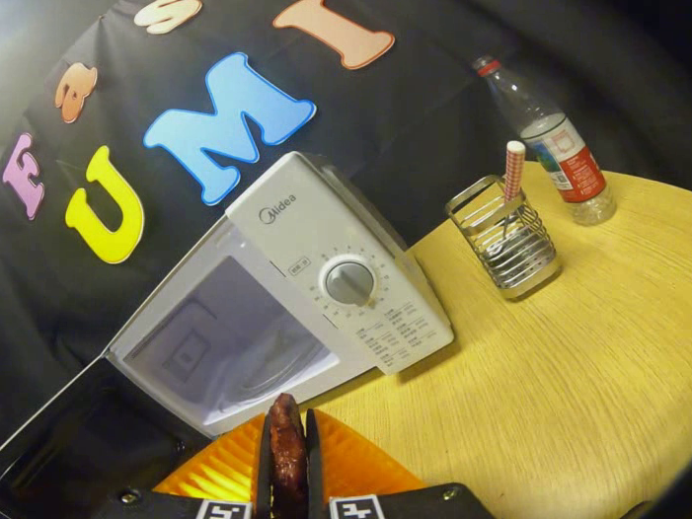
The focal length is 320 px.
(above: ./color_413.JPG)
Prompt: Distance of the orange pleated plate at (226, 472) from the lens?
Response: 0.076 meters

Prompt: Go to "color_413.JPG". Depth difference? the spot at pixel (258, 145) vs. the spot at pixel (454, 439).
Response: 0.446 meters

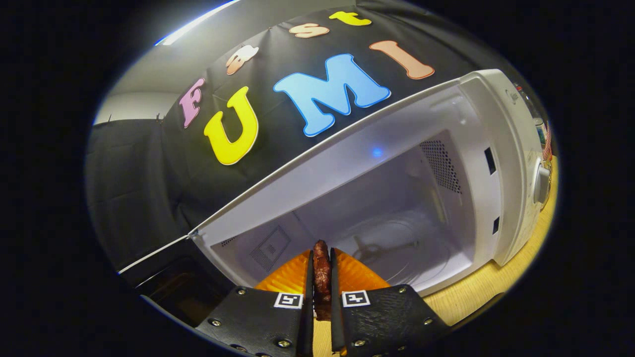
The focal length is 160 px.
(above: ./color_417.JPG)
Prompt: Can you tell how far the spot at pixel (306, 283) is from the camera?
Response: 0.082 meters

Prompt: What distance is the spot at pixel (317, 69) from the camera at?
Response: 0.445 meters

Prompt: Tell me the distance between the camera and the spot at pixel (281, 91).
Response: 0.481 meters

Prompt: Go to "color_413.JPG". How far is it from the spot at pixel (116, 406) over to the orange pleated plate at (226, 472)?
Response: 0.342 meters

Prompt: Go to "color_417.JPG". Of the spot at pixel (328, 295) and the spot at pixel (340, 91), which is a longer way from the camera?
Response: the spot at pixel (340, 91)

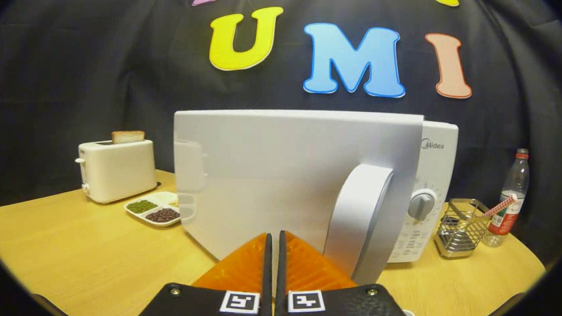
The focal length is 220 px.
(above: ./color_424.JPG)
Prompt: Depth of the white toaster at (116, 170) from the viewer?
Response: 0.436 meters

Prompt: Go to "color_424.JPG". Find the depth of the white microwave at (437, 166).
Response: 0.209 meters

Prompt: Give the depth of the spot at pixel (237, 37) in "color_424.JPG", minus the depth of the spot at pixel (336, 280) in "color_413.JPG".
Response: 0.450 meters

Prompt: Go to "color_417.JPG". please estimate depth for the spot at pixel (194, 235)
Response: 0.144 meters

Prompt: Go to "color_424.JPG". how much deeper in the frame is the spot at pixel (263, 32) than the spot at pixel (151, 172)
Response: 0.120 meters

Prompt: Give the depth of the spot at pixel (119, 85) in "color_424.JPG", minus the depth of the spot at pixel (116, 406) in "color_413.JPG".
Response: 0.496 meters

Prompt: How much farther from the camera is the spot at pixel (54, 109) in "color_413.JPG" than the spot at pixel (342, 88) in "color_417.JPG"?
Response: 0.171 meters

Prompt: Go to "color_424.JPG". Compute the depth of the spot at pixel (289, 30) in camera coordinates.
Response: 0.651 meters

